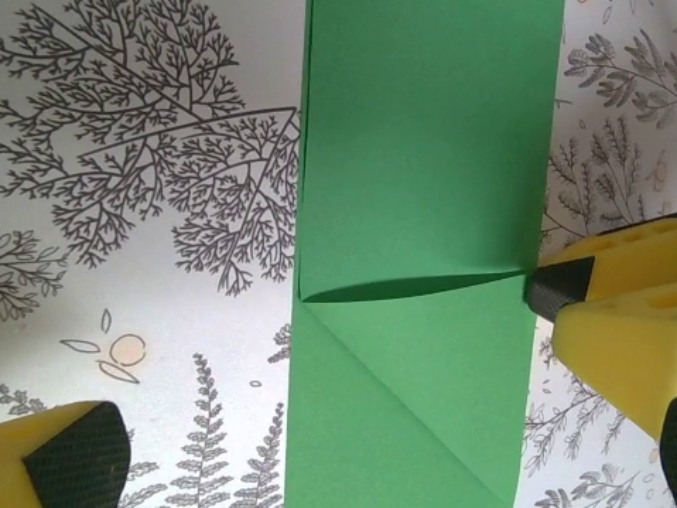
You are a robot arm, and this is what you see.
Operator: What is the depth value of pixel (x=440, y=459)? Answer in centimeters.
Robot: 18.8 centimeters or so.
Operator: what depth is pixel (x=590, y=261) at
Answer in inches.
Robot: Pixel (x=590, y=261) sits about 7.2 inches away.
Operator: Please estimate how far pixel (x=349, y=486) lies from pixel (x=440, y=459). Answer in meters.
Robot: Somewhere around 0.036 meters.
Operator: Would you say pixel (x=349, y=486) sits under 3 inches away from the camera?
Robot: No.
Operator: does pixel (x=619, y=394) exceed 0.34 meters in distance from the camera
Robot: No.
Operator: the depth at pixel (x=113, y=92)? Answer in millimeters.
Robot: The depth is 114 millimeters.
